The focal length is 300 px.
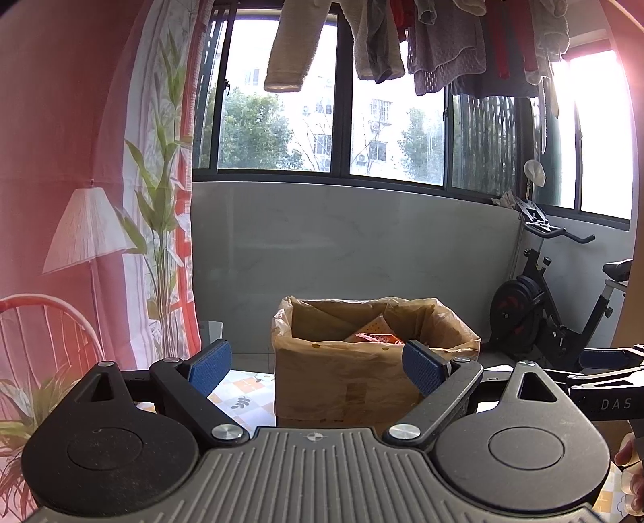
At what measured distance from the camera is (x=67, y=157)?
0.308 metres

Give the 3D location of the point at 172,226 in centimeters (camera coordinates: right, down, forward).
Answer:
(-38.6, -12.3, 74.5)

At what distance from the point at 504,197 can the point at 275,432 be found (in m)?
2.294

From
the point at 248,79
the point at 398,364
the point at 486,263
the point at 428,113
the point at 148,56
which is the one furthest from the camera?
the point at 486,263

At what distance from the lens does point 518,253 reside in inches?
71.47

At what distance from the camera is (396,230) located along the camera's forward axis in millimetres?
1690

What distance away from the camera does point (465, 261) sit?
1.812 meters

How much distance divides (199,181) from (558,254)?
221.6 centimetres

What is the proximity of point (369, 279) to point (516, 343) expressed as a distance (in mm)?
1056

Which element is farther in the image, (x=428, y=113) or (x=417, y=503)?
(x=428, y=113)

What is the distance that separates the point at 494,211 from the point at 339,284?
118.8 centimetres

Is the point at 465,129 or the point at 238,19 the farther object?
the point at 465,129

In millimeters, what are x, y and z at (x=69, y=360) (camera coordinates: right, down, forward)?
(-381, 138, 336)

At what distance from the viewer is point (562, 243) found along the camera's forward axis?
1441mm

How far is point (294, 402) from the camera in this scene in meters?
0.402

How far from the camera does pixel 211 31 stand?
136.1cm

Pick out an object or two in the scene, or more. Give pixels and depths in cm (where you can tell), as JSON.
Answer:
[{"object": "cardboard box", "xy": [346, 382], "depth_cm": 39.1}, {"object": "lamp", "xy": [86, 229], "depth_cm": 38.3}, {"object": "red chair", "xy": [44, 322]}]

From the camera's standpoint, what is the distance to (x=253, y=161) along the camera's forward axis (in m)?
1.620
